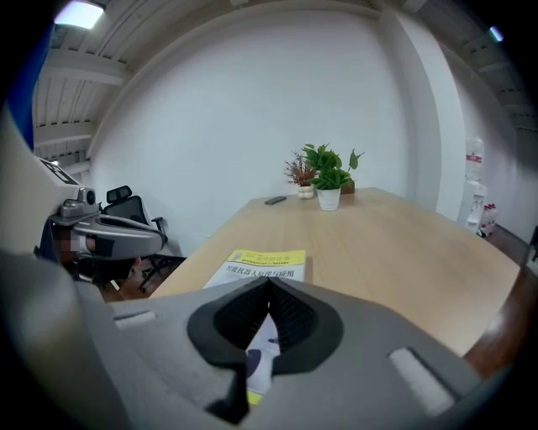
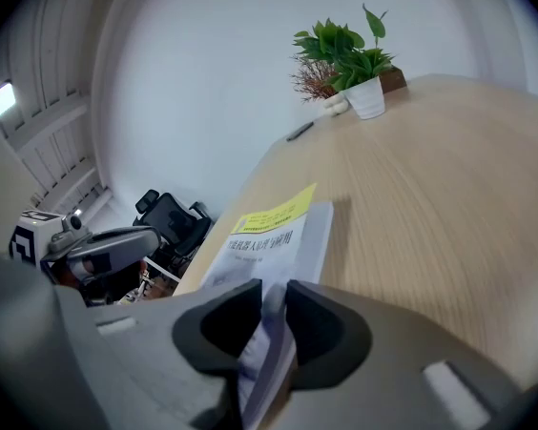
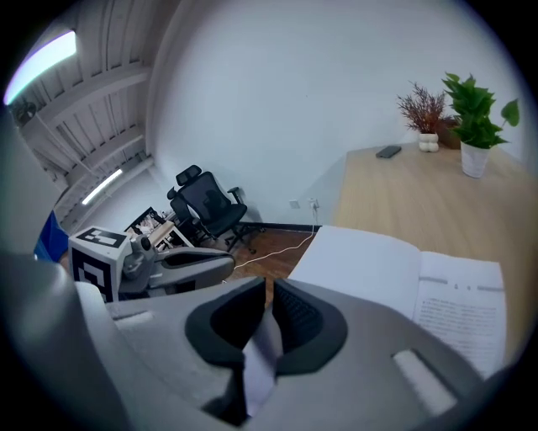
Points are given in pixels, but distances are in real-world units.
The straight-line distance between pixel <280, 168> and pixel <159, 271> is 41 inches.
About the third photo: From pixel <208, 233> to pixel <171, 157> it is 72 inches.
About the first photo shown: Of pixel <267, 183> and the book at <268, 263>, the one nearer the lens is the book at <268, 263>.
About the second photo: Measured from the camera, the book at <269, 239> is 8 inches away.
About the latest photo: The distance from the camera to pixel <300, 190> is 42 inches.
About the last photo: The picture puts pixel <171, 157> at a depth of 76 inches.
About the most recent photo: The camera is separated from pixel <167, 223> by 72 inches.
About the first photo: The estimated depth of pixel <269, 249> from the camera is 13 inches.
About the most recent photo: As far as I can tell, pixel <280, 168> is 40 inches from the camera.
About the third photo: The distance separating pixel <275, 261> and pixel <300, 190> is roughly 29 inches.
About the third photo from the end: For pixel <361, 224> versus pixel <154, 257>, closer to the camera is pixel <361, 224>.
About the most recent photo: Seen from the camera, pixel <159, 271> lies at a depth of 4 inches.
